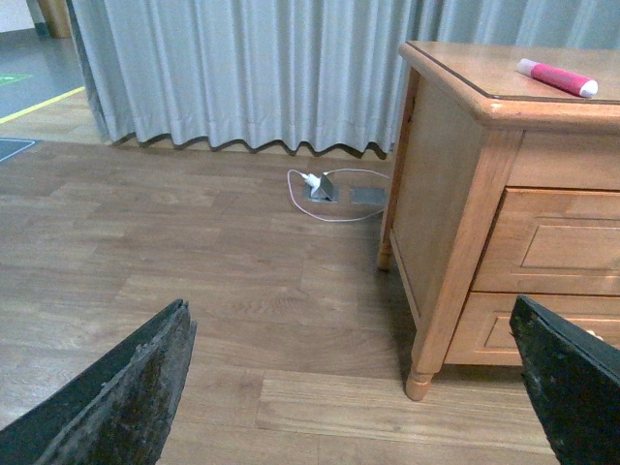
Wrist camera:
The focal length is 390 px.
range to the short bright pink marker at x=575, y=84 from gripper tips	41 centimeters
